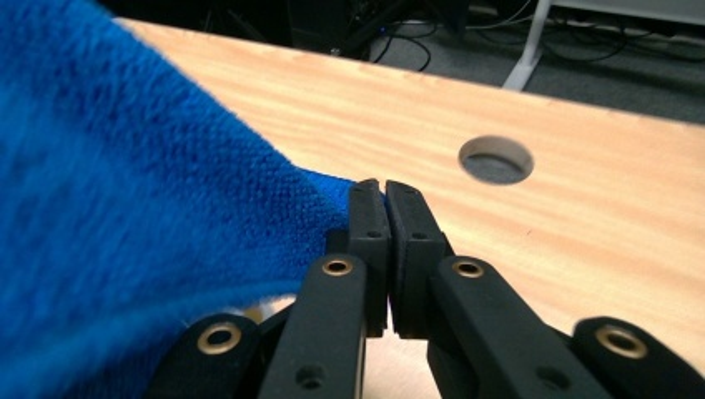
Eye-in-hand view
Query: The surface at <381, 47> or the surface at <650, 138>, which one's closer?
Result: surface at <650, 138>
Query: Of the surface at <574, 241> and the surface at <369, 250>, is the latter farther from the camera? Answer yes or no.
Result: No.
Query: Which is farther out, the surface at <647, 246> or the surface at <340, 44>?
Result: surface at <340, 44>
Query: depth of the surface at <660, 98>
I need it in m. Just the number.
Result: 1.223
